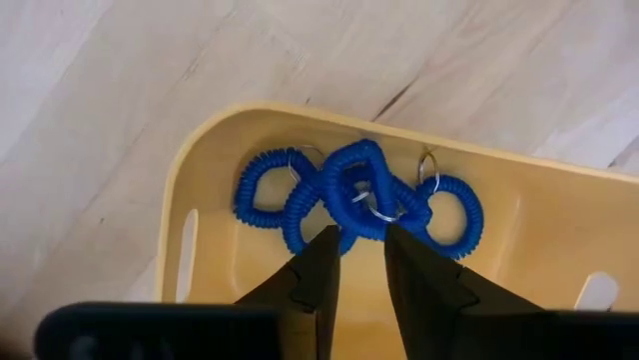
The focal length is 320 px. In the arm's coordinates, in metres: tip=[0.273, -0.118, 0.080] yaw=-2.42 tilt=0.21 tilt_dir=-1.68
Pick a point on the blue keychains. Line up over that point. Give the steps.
Blue keychains: at (360, 190)
Spot straight below the gripper: (321, 193)
Offset right in the picture ≈ 0.023 m
Offset up in the picture ≈ -0.001 m
Picture right, in the arm's axes = (cos(yaw), sin(yaw)) = (cos(-2.42), sin(-2.42)) = (-0.751, -0.661)
Picture up, in the arm's axes = (-sin(yaw), cos(yaw)) = (0.661, -0.751)
Move = offset right · picture right + offset up · picture up = 0.023 · (-0.751, -0.661) + (-0.001) · (0.661, -0.751) = (-0.018, -0.014) m
Goal = tip + move = (0.273, -0.118) + (-0.018, -0.014) = (0.255, -0.132) m
Distance to move = √((-0.018)² + (-0.014)²) = 0.023 m
Lined up before moving (within 0.02 m)? 0.023 ≥ 0.02, so no
